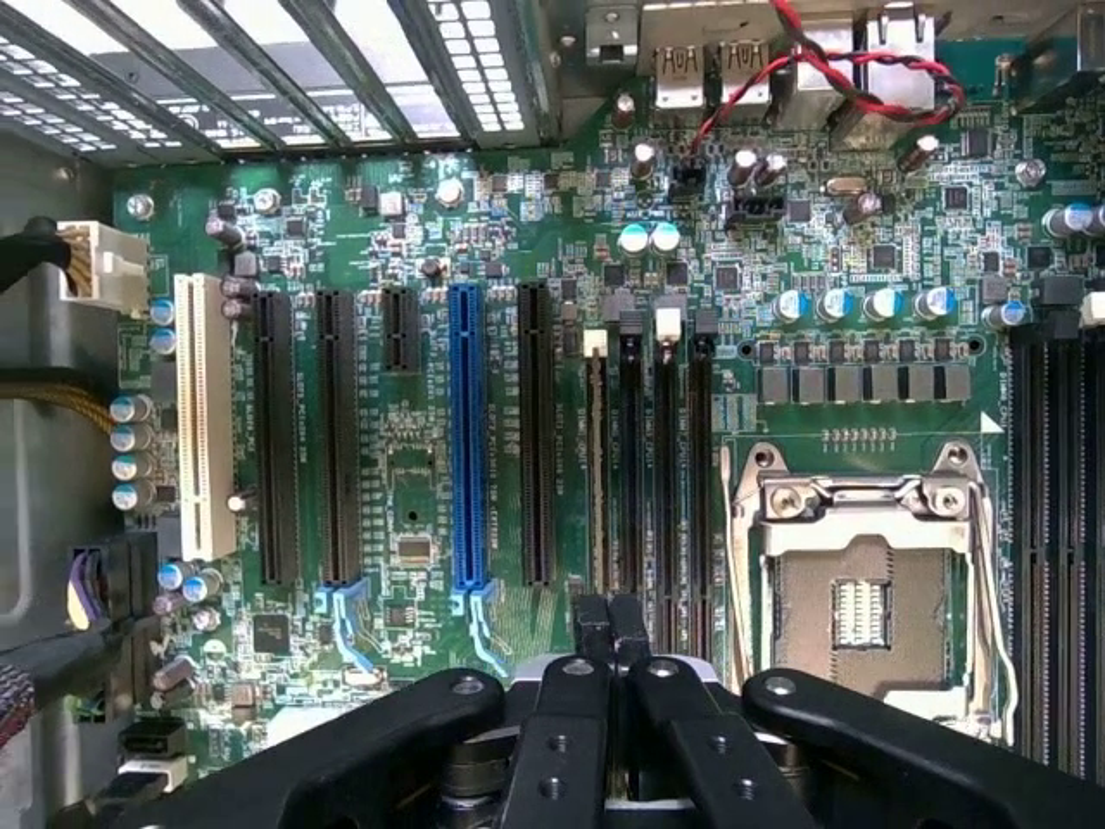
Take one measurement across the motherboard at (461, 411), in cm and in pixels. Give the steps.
Real size ≈ 27.1 cm
Endpoints: (117, 424), (1013, 392)
Size in the image = √((1013 - 117)² + (424 - 392)²) = 897 px
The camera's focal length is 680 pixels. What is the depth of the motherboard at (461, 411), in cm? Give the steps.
Depth = focal length · real size / size in the image = 680 · 27.1 / 897 = 20.5 cm
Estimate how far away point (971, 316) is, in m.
0.198
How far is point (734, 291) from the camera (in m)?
0.203
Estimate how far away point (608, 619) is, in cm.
14.0
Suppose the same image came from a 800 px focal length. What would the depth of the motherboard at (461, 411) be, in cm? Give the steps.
Depth = focal length · real size / size in the image = 800 · 27.1 / 897 = 24.2 cm
